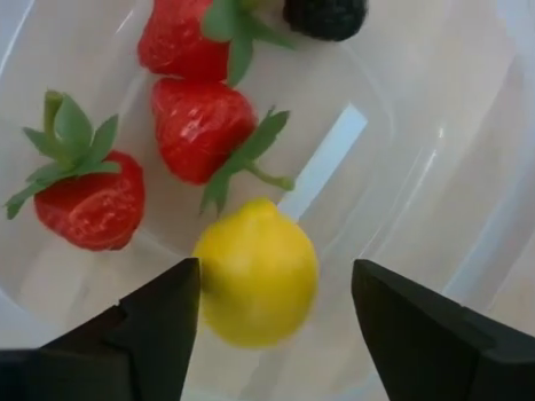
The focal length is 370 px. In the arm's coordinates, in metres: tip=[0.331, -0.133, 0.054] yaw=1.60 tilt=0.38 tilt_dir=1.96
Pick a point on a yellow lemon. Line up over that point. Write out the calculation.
Yellow lemon: at (256, 273)
Where the gripper would land: (278, 274)
Gap right in the picture ≈ -0.007 m
Gap up in the picture ≈ 0.001 m
Picture right, in the arm's axes = (cos(yaw), sin(yaw)) = (cos(1.60), sin(1.60)) = (-0.029, 1.000)
Picture up, in the arm's axes = (-sin(yaw), cos(yaw)) = (-1.000, -0.029)
Move = gap right × picture right + gap up × picture up = -0.007 × (-0.029, 1.000) + 0.001 × (-1.000, -0.029) = (-0.001, -0.007) m
New position = tip + move = (0.331, -0.133) + (-0.001, -0.007) = (0.330, -0.140) m
Length of the move = √((-0.001)² + (-0.007)²) = 0.007 m
Already lined up (within 0.02 m)? 0.007 < 0.02, so yes
